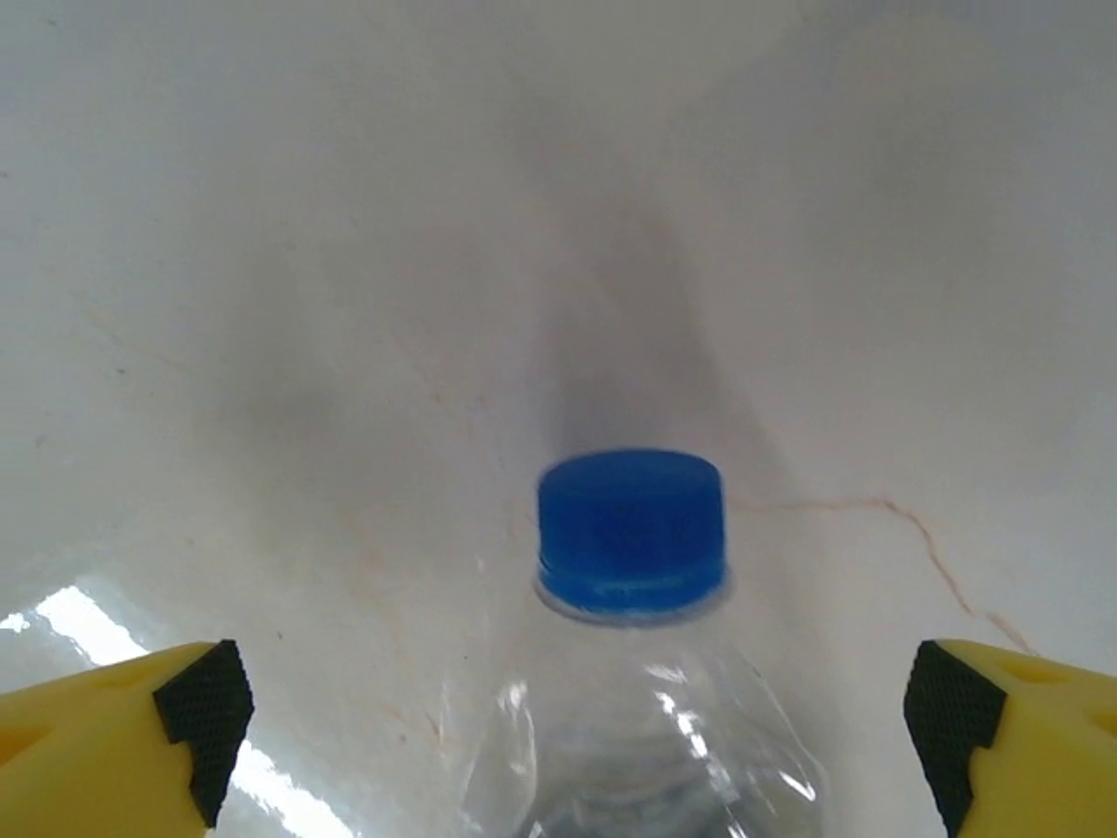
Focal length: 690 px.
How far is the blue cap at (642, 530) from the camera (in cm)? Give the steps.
True size ≈ 2.8 cm
Endpoints: (542, 533), (724, 529)
Size in the image = √((724 − 542)² + (533 − 529)²) = 182 px
Depth = focal length × true size ÷ size in the image = 690 × 2.8 ÷ 182 = 10.6 cm
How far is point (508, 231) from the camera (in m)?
0.13
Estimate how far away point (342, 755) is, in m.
0.14
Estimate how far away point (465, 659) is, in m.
0.14
